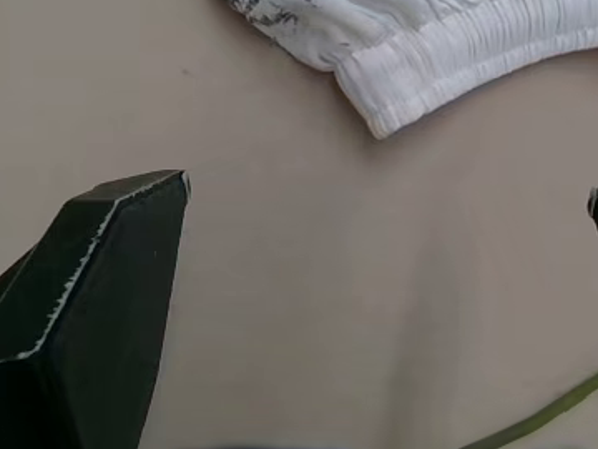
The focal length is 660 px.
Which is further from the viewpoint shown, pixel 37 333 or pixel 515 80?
pixel 515 80

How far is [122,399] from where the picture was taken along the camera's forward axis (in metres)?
0.07

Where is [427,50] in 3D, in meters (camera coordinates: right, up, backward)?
(0.040, 0.055, -0.199)

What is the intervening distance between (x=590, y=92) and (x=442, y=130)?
0.07 metres

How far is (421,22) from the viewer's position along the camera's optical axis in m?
0.20

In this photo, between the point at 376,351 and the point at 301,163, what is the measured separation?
0.06m

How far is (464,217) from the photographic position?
213mm

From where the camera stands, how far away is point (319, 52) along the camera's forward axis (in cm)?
18.8

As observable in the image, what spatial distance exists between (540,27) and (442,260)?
90 mm

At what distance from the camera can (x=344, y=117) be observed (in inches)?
7.90

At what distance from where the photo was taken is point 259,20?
0.609 ft

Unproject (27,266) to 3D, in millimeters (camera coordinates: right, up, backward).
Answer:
(-27, -4, -67)

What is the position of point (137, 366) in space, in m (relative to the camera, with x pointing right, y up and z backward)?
(-0.019, -0.016, -0.080)

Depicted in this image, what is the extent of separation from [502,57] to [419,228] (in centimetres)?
6.5

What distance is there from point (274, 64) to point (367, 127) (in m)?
0.04

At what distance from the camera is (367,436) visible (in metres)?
0.19

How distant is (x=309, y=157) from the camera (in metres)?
0.20

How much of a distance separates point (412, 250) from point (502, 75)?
7.2cm

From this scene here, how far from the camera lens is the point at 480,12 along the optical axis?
211 mm

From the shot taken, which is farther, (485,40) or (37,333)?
(485,40)
